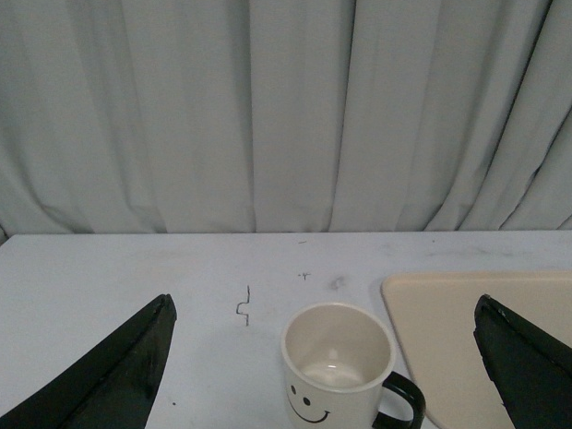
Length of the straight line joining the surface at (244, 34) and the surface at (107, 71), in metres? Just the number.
0.171
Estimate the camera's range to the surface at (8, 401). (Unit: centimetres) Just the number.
34.2
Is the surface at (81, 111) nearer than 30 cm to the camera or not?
No.
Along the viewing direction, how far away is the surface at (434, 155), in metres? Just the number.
0.528
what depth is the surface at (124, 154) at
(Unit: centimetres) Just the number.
50.5
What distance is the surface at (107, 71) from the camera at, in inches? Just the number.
17.4
